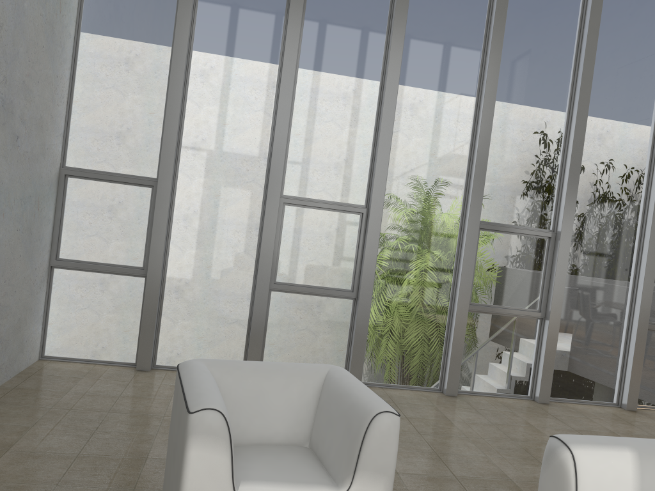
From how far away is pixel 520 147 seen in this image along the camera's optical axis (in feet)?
17.4

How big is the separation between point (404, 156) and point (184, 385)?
3453 mm

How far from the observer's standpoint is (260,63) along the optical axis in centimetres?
493

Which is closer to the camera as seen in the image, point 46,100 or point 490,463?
point 490,463

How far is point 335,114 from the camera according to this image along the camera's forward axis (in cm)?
504

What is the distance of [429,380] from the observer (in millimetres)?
5275

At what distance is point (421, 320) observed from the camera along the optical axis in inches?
206

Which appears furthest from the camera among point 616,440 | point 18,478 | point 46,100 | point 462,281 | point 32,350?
point 462,281

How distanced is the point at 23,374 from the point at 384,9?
13.9ft

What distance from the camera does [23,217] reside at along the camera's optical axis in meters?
4.04

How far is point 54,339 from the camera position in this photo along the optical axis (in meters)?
4.78

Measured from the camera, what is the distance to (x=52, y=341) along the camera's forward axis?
15.7 ft

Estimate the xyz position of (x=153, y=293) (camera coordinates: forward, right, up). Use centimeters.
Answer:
(477, -146, -40)

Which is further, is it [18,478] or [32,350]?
[32,350]

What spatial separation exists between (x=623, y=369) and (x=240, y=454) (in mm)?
4557

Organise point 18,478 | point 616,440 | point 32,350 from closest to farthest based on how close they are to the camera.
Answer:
point 616,440 → point 18,478 → point 32,350

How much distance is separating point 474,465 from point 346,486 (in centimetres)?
173

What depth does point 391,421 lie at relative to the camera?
2.18 meters

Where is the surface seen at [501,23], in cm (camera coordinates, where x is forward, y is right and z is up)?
(511, 157, 200)

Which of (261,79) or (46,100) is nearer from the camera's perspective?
(46,100)

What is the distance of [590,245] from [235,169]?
135 inches

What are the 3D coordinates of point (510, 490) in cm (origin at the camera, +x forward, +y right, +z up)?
(328, 106, -142)

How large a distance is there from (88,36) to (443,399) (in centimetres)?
435
